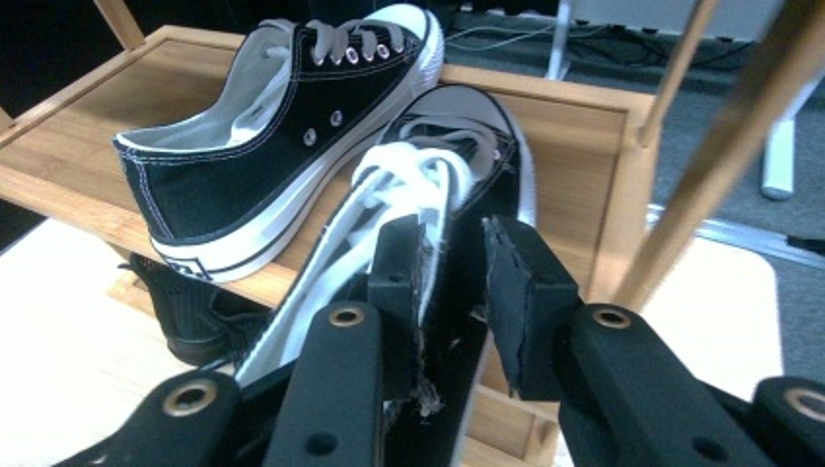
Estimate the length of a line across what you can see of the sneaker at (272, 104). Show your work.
Actual span ≈ 8.0 cm
Endpoints: (235, 56), (329, 177)
Span in the image = √((329 - 235)² + (177 - 56)²) = 153 px
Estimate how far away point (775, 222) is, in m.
1.166
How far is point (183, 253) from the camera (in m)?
0.195
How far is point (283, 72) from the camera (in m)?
0.230
